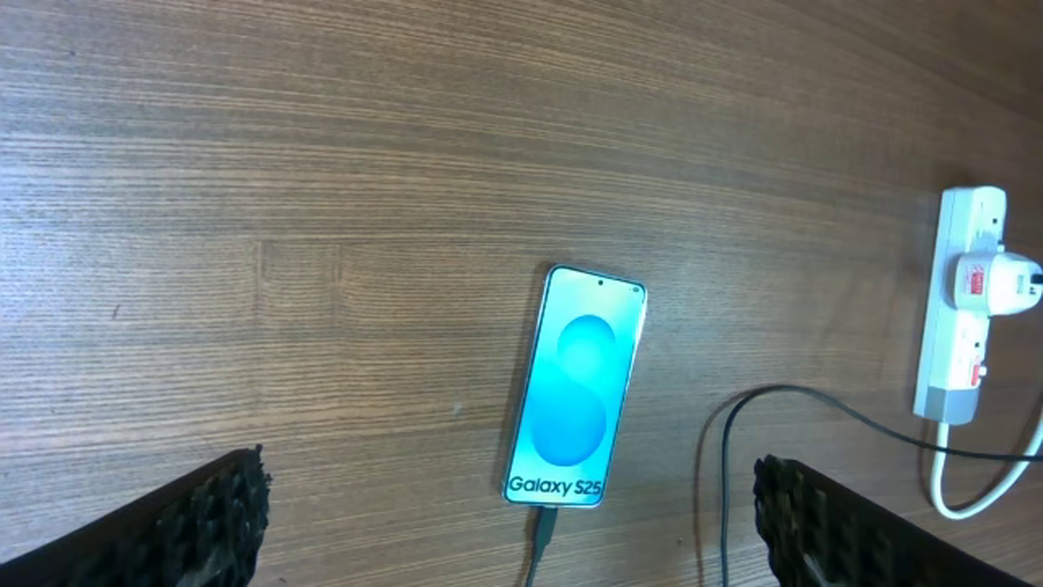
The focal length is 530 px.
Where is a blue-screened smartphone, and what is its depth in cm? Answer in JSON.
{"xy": [592, 310], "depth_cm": 32.4}
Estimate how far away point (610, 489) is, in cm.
35.2
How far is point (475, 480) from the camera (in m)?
0.314
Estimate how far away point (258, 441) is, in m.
0.267
